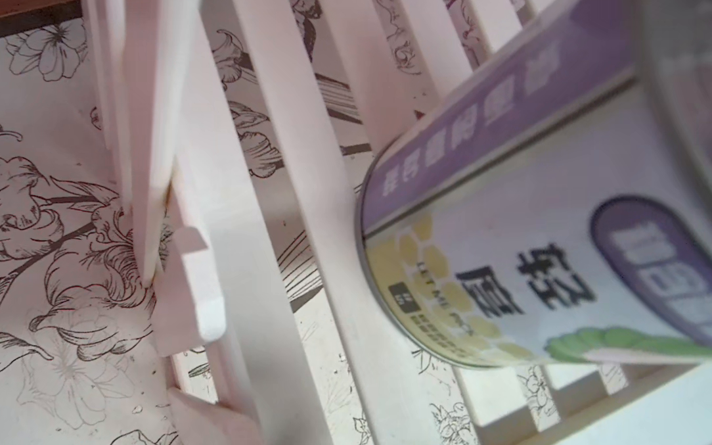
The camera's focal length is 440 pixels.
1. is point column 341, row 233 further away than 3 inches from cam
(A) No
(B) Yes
(B)
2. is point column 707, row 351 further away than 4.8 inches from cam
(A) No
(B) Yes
(A)
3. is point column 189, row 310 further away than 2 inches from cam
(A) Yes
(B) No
(A)
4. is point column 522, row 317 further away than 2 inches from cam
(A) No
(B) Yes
(B)
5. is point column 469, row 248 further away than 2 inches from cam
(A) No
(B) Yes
(B)
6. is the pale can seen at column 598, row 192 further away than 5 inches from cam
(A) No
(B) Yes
(A)
